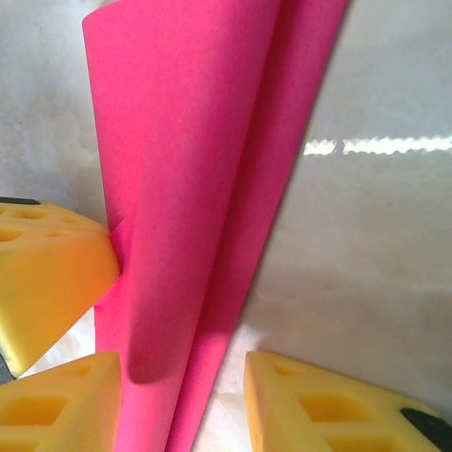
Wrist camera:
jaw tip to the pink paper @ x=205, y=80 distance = 6.7 cm
